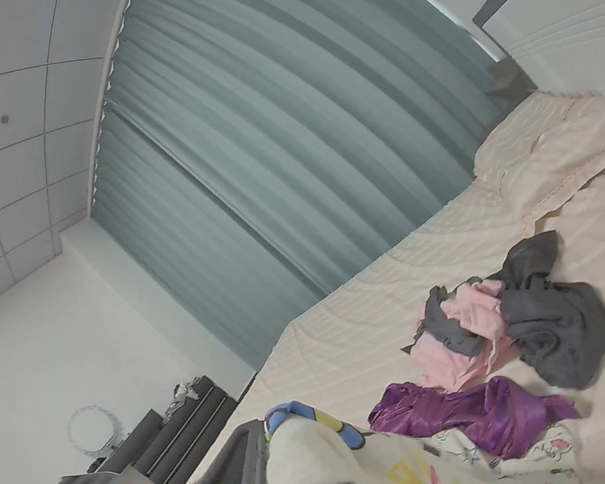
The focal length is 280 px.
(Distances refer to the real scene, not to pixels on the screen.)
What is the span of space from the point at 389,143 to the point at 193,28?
1.445 metres

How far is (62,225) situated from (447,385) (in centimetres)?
372.8

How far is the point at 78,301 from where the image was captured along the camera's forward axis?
256.3 centimetres

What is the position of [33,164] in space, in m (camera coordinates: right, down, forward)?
(-2.275, -0.766, 1.711)

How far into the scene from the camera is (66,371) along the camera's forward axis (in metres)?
2.057

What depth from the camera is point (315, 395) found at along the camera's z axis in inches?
34.34

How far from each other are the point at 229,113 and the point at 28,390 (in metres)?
3.224

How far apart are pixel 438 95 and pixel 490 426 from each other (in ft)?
5.040

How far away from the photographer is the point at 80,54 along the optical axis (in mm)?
1507

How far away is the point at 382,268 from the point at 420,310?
532mm

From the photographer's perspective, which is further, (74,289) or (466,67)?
(74,289)

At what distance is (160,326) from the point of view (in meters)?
2.691

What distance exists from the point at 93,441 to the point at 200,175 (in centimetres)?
274.9

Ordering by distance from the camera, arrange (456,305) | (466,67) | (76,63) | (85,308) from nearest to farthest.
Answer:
(456,305), (466,67), (76,63), (85,308)

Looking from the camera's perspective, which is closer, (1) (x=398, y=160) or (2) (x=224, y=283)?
(1) (x=398, y=160)

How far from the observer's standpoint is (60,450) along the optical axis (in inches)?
61.88

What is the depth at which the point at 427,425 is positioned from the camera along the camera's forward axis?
38.4 centimetres

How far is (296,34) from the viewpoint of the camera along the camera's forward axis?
4.515 feet

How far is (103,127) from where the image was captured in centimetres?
217.3

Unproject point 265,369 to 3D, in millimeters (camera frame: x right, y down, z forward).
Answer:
(-216, 775, 1566)

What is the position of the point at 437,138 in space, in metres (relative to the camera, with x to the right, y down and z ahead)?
(0.717, -0.550, 1.394)

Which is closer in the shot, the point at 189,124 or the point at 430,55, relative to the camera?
the point at 430,55

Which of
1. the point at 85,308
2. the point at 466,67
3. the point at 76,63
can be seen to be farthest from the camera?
the point at 85,308
